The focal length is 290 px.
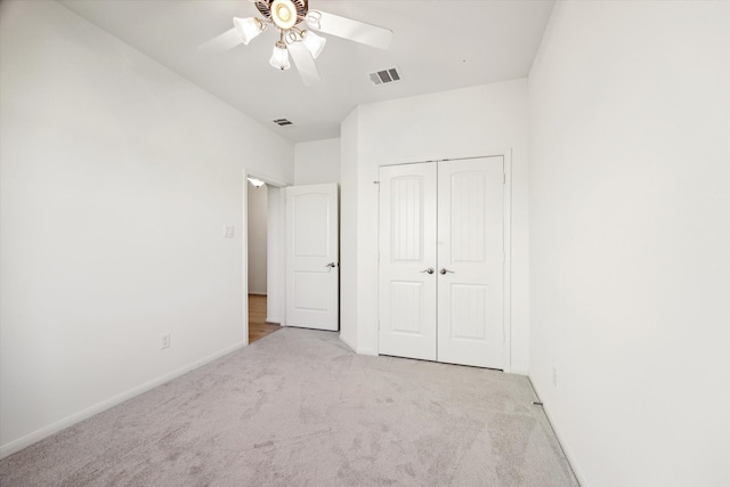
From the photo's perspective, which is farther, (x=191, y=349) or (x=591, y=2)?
(x=191, y=349)

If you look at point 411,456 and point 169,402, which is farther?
point 169,402

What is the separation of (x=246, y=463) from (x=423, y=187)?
2.62 m

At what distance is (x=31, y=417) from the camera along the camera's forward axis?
5.78 feet

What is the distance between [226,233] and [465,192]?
259 centimetres

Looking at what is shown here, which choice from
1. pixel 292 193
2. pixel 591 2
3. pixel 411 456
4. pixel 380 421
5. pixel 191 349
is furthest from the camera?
pixel 292 193

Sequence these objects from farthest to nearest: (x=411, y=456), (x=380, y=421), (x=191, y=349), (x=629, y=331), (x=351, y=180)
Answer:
(x=351, y=180) > (x=191, y=349) > (x=380, y=421) > (x=411, y=456) > (x=629, y=331)

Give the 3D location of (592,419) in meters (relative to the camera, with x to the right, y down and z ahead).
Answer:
(1.04, 0.80, 1.34)

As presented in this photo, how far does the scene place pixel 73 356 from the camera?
1953 mm

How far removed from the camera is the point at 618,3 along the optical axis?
111cm

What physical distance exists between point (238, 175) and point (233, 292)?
135 cm

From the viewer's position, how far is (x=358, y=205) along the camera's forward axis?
128 inches

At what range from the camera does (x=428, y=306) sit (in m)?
3.04

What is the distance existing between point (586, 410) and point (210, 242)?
3.23 metres

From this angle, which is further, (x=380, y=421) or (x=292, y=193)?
(x=292, y=193)

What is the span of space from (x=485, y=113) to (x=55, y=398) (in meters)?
3.99

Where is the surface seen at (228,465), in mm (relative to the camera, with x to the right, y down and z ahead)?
(-740, 1208, 1590)

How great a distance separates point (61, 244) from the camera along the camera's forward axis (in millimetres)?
1892

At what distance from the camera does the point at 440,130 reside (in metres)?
2.99

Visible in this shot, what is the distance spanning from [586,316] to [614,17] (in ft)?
4.15

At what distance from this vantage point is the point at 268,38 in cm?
220

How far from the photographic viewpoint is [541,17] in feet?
6.50

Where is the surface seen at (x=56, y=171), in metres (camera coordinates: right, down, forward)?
(-1.98, -0.46, 1.88)
